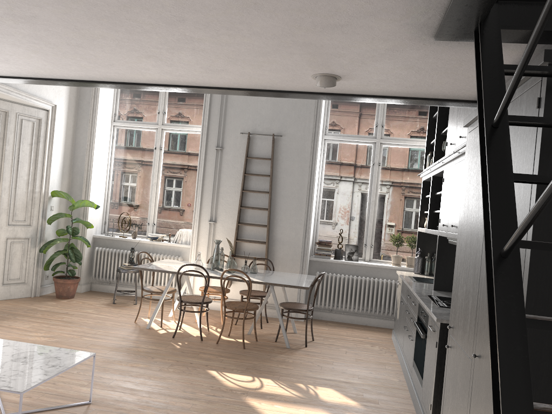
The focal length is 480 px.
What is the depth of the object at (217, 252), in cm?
646.0
